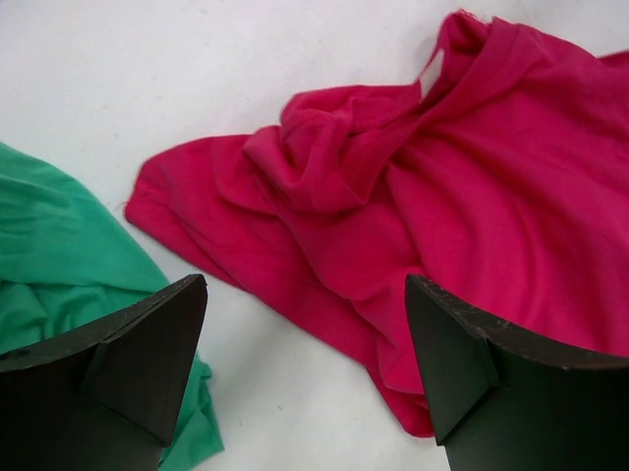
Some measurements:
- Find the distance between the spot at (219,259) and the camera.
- I'd estimate 292 mm.
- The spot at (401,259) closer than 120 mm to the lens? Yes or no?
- No
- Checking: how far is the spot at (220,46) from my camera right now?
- Looks like 350 mm.
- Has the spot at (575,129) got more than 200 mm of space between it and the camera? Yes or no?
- Yes
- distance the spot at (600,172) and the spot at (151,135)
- Best guess: 348 mm.
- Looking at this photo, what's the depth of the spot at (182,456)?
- It's about 261 mm away.
